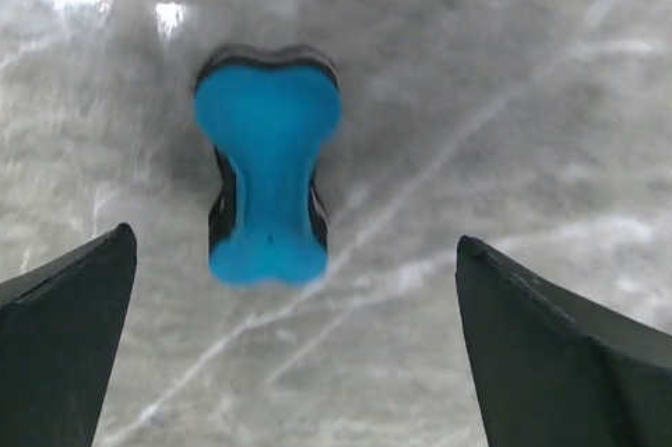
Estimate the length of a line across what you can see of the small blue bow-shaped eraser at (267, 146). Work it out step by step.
Actual span ≈ 6.8 cm
Edge pixels: (267, 50), (267, 278)
Apparent span = 278 − 50 = 228 px
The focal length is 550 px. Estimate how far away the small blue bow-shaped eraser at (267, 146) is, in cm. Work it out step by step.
Distance = focal length × actual span ÷ apparent span = 550 × 6.8 ÷ 228 = 16.4 cm
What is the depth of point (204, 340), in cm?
21.4
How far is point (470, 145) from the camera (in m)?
0.173
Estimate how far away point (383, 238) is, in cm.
19.2
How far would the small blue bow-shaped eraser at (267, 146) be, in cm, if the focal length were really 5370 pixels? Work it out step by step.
Distance = focal length × actual span ÷ apparent span = 5370 × 6.8 ÷ 228 = 160.2 cm
